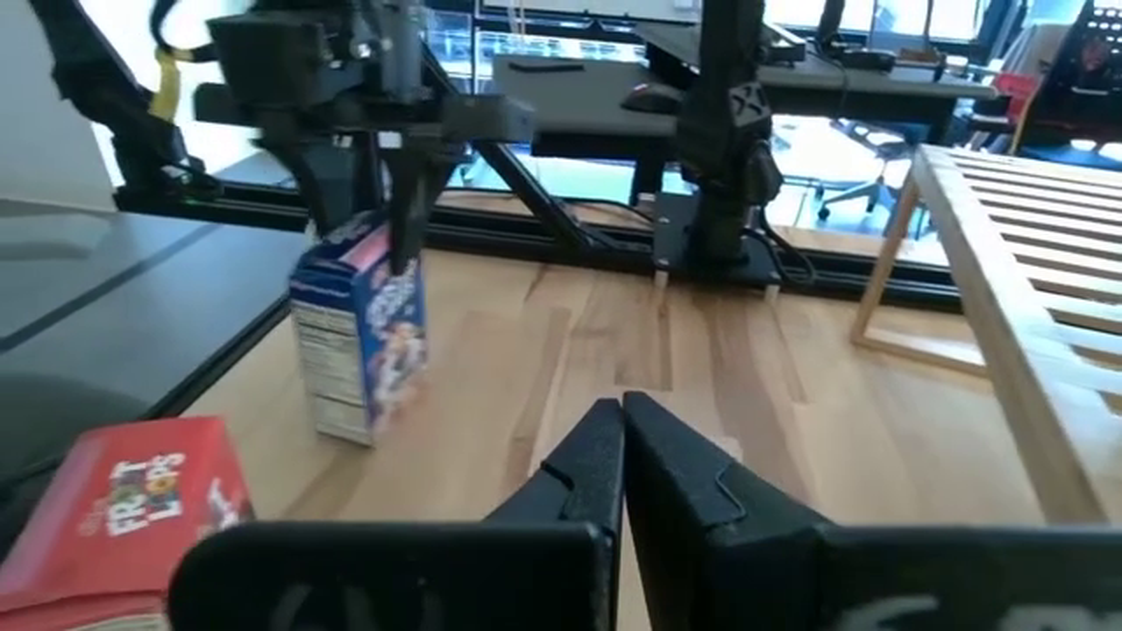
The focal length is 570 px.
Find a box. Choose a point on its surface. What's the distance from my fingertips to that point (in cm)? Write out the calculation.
Where the fingertips would meet: pixel (625, 412), depth ~ 10.9 cm
Box: pixel (356, 304), depth ~ 30.1 cm
Forward = object depth - fingertip depth = 30.1 - 10.9 = 19.2 cm
Right of the fingertips ~ -12.4 cm
Down from the fingertips ~ -2.5 cm
Total distance = sqrt(forward**2 + right**2 + down**2) = sqrt(19.2**2 + (-12.4)**2 + (-2.5)**2) = 23.0 cm
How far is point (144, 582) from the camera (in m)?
0.14
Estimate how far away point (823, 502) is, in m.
0.34
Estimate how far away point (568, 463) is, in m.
0.07
